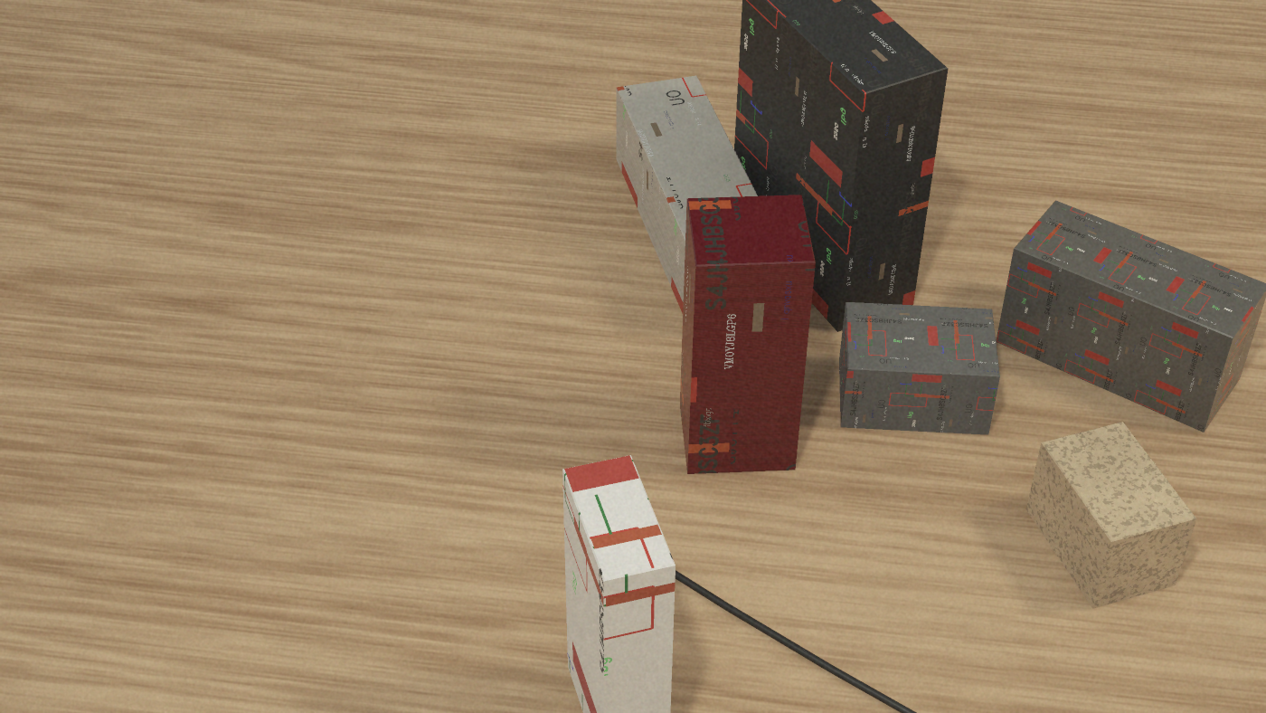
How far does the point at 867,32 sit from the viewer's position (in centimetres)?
124.2

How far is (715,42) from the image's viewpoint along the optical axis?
1.606 m

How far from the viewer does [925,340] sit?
4.076 ft

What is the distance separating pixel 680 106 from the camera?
1.414 m

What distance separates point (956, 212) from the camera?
143.4 cm

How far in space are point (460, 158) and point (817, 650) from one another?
1.812 feet

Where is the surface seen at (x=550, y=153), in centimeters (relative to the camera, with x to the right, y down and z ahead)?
(-6.7, -16.4, 148.6)

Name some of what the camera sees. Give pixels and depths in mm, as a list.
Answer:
- box (617, 591): 944 mm

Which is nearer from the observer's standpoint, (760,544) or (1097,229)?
(760,544)

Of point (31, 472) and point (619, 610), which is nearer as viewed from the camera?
point (619, 610)

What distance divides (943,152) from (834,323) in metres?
0.238

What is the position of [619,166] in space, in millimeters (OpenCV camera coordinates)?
(-10, -151, 1471)

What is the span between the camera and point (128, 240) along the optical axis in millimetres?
1402

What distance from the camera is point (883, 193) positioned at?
4.131 feet

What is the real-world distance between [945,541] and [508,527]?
28.1cm

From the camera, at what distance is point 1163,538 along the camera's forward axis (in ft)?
3.672

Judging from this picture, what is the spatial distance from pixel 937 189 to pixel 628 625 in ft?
2.003

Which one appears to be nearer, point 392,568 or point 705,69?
point 392,568
